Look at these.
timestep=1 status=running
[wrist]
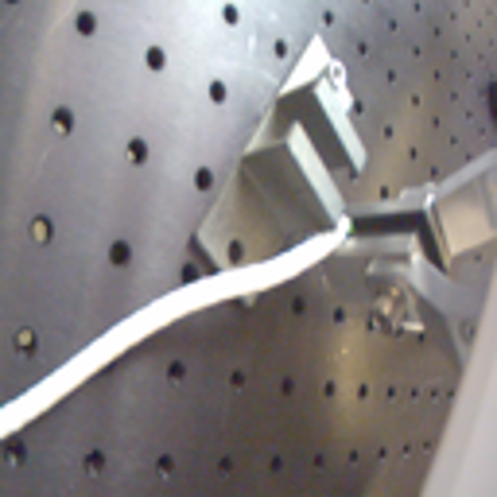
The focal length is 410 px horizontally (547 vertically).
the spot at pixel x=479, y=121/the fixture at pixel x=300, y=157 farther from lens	The spot at pixel x=479, y=121
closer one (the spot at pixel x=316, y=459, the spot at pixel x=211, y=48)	The spot at pixel x=211, y=48
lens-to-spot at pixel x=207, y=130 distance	13.5 cm
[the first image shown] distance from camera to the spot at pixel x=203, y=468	13.5 cm
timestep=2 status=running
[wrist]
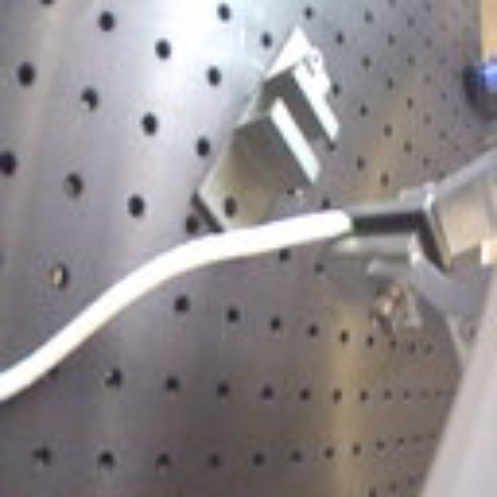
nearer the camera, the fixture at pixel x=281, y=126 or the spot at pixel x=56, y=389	The spot at pixel x=56, y=389
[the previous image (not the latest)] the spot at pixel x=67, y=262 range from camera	10.8 cm
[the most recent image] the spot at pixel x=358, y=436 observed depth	22.5 cm
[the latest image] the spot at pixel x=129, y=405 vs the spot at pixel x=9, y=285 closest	The spot at pixel x=9, y=285
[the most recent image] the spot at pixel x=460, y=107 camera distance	30.7 cm
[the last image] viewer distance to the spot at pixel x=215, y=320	16.7 cm
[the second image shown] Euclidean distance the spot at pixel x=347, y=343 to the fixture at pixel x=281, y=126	10.7 cm
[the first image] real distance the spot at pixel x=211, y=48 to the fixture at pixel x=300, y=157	4.5 cm
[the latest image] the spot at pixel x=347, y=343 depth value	21.6 cm
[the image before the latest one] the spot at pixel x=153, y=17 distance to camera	12.2 cm
